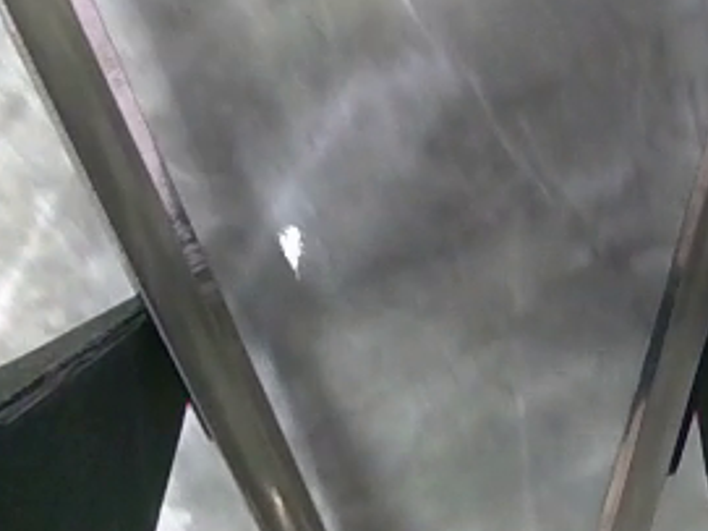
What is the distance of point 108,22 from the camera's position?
0.141 meters

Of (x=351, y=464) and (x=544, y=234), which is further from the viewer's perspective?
(x=351, y=464)

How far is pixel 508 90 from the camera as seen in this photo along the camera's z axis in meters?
0.138

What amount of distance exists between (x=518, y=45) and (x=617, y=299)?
0.042 m

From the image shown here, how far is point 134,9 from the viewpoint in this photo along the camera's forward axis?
0.139 metres

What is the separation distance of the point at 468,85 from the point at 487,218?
0.020m

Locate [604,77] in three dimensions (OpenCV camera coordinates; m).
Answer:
(0.034, -0.026, 0.136)

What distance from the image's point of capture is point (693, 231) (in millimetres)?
144

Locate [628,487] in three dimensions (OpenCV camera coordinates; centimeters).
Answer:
(4.5, 3.6, 16.4)

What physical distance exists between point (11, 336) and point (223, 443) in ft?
0.118

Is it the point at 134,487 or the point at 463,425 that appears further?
the point at 463,425

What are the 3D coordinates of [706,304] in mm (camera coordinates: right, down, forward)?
(53, 6, 149)

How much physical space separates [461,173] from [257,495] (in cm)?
6.4

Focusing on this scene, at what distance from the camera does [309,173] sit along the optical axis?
147mm

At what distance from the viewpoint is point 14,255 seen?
0.516 ft

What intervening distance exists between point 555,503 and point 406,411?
3.0 centimetres

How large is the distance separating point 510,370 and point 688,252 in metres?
0.033

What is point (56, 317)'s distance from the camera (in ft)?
0.529

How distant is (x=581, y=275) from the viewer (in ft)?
0.490

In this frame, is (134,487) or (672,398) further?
(672,398)

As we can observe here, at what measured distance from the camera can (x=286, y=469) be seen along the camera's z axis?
16.9cm
